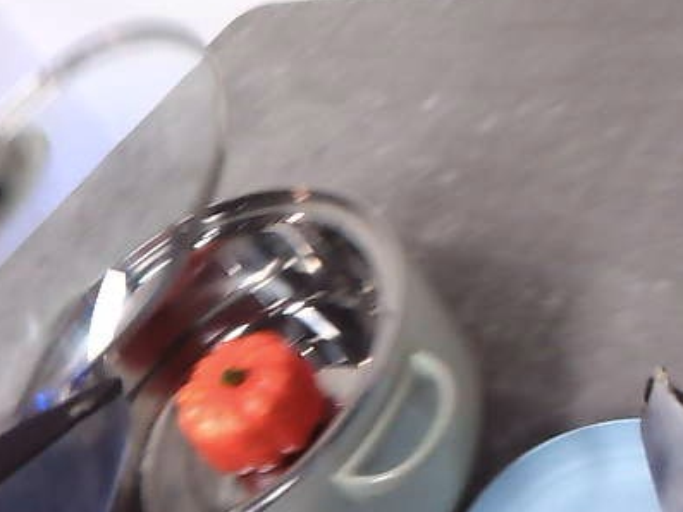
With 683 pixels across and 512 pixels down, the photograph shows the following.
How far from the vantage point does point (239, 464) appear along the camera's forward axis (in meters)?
0.430

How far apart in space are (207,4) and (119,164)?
41.3cm

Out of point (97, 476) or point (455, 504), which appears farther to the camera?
point (455, 504)

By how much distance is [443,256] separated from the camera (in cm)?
58.3

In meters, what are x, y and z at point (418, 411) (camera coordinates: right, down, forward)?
(0.037, 0.074, 0.366)

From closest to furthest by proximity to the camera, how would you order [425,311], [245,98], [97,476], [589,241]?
[97,476] → [425,311] → [589,241] → [245,98]

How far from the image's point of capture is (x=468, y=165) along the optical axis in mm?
642

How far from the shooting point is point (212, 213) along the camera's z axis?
1.605ft

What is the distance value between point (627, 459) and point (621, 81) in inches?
13.62

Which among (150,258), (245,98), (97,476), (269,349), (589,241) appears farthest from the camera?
(245,98)

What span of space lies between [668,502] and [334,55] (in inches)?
32.11

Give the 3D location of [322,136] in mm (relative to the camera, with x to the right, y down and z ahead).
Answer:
(-19, -120, 777)

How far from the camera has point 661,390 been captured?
11.9 cm

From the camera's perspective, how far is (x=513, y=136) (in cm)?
64.1

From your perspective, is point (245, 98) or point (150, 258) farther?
point (245, 98)

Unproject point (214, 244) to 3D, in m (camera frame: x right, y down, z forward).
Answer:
(-0.080, -0.007, 0.495)

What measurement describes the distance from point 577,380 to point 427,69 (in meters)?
0.412

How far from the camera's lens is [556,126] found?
2.052ft

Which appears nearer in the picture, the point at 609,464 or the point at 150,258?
the point at 609,464

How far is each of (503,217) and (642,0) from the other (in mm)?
273

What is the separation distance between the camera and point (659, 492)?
0.119 m

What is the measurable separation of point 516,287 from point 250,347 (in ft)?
0.641

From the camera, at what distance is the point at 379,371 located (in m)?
0.354
